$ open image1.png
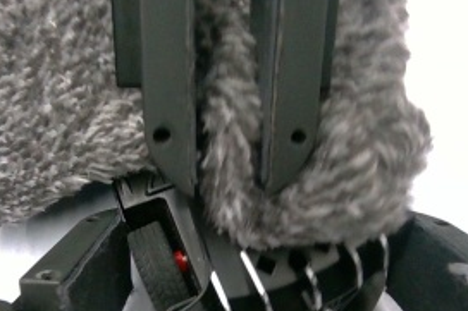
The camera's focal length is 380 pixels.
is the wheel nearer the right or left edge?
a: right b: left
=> b
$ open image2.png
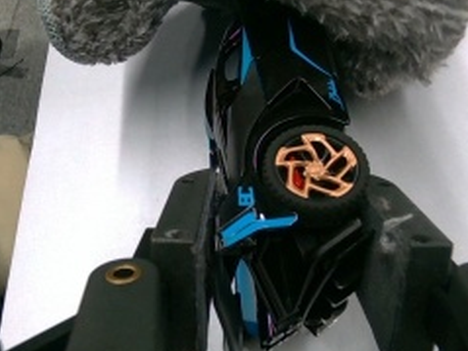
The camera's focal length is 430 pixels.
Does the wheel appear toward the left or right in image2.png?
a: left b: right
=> b
